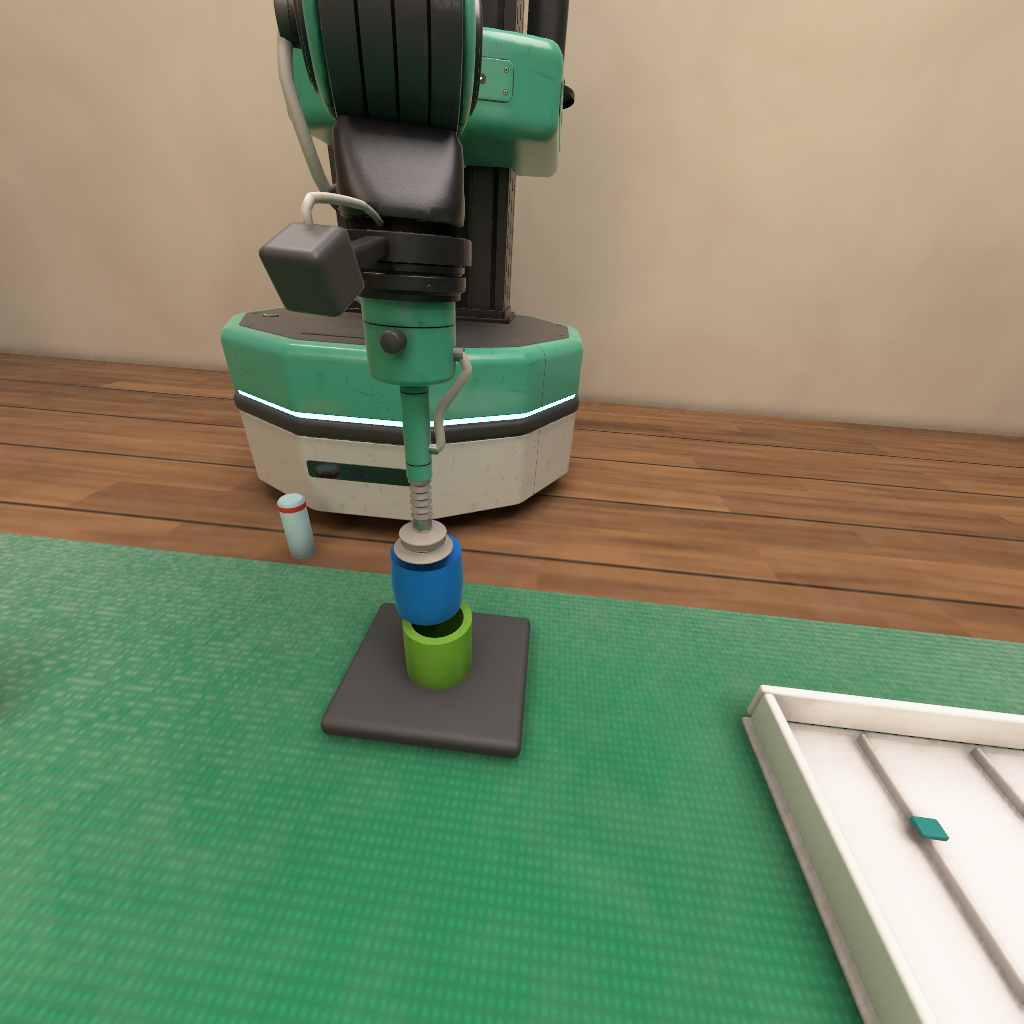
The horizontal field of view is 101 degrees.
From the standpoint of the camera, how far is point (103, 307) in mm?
1236

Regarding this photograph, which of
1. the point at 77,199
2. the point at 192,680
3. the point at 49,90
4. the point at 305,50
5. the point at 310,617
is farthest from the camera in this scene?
the point at 77,199

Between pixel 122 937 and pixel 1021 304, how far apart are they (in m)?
1.82

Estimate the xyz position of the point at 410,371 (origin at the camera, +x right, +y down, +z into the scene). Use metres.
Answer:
(-0.056, -0.078, 0.230)

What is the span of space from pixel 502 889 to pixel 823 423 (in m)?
1.37

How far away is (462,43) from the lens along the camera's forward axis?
0.17 m

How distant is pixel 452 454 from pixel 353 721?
314 millimetres

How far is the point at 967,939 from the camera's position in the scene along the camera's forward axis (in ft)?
0.80

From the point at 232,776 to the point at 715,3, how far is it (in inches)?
56.71

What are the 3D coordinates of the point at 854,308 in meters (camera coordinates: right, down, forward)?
(0.872, -0.518, 1.055)

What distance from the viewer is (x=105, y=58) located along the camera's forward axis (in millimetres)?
951

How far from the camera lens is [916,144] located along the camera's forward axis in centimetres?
89.4

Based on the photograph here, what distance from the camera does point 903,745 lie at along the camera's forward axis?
0.35 m

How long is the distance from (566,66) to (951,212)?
92.6 centimetres

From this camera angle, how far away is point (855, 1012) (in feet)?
0.72

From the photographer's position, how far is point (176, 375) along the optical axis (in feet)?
4.02

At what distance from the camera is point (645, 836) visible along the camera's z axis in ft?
0.93

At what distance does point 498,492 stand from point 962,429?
56.73 inches

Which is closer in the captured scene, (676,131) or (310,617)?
(310,617)

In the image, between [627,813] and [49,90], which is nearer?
[627,813]

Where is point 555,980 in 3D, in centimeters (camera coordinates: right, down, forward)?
(2.4, 25.4, 22.5)

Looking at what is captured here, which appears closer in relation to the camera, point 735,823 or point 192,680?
point 735,823

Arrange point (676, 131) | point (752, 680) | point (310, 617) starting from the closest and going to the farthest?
point (752, 680), point (310, 617), point (676, 131)
